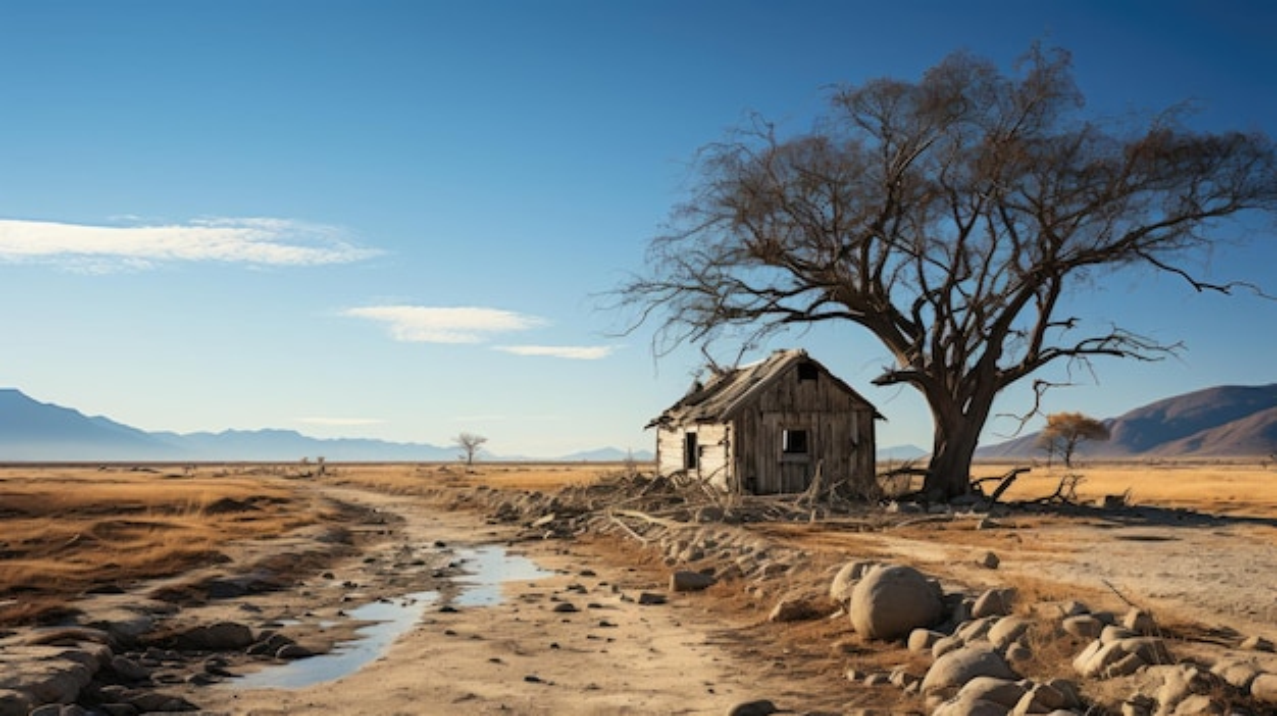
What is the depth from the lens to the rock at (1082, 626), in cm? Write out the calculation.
Opposite edges: (1061, 627), (1103, 625)
True span parallel to the image plane ≈ 39.8 cm
Span in the image = √((1103 - 1061)² + (627 - 625)²) = 42 px
Focal length ≈ 1040 px
Depth = focal length · true span / span in the image = 1040 · 39.8 / 42 = 985.5 cm
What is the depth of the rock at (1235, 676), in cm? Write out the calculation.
Opposite edges: (1213, 664), (1253, 683)
True span parallel to the image plane ≈ 33.7 cm
Span in the image = √((1253 - 1213)² + (683 - 664)²) = 44 px
Depth = focal length · true span / span in the image = 1040 · 33.7 / 44 = 796.5 cm
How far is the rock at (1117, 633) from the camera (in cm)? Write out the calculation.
Opposite edges: (1100, 640), (1135, 632)
True span parallel to the image plane ≈ 32.0 cm
Span in the image = √((1135 - 1100)² + (640 - 632)²) = 36 px
Depth = focal length · true span / span in the image = 1040 · 32.0 / 36 = 924.4 cm
